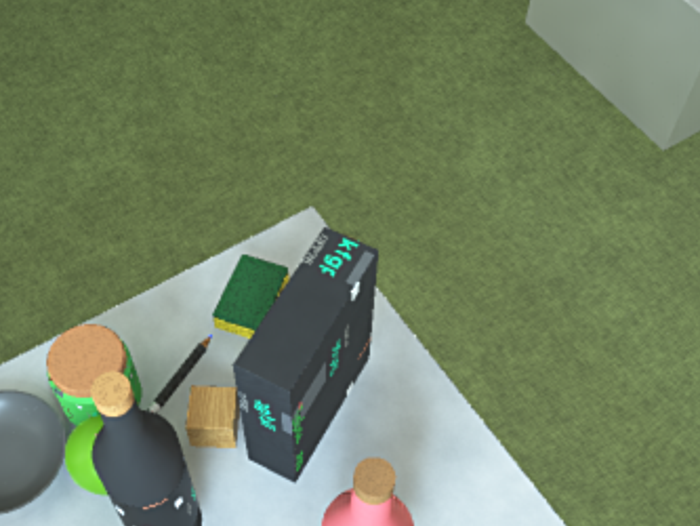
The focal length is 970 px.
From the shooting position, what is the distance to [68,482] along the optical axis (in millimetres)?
983

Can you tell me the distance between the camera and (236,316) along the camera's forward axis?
1071mm

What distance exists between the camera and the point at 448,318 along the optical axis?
7.011ft

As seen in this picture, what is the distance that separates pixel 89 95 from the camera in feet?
8.18

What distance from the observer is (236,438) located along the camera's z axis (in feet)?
3.31

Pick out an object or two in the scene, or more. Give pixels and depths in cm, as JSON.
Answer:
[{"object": "jar", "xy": [83, 365], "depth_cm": 95.8}]

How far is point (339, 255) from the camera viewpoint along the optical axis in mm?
900

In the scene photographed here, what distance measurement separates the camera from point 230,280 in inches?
43.22
